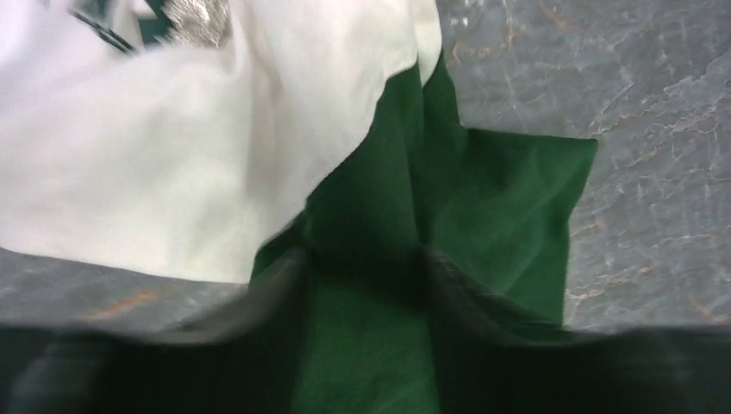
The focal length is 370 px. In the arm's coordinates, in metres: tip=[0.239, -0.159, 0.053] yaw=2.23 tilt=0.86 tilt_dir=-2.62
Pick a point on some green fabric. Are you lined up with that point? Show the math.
Green fabric: pixel (460, 190)
Going straight down, the gripper lands at: (366, 254)
Gap right in the picture ≈ 0.047 m
Gap up in the picture ≈ 0.026 m
Picture right, in the arm's axes = (cos(yaw), sin(yaw)) = (cos(2.23), sin(2.23)) = (-0.612, 0.790)
Picture up, in the arm's axes = (-sin(yaw), cos(yaw)) = (-0.790, -0.612)
Move = gap right * picture right + gap up * picture up = 0.047 * (-0.612, 0.790) + 0.026 * (-0.790, -0.612) = (-0.049, 0.021) m
New position = tip + move = (0.239, -0.159) + (-0.049, 0.021) = (0.190, -0.138) m
Length of the move = sqrt((-0.049)^2 + 0.021^2) = 0.053 m
Lined up (within 0.02 m)? 0.053 >= 0.02, so no
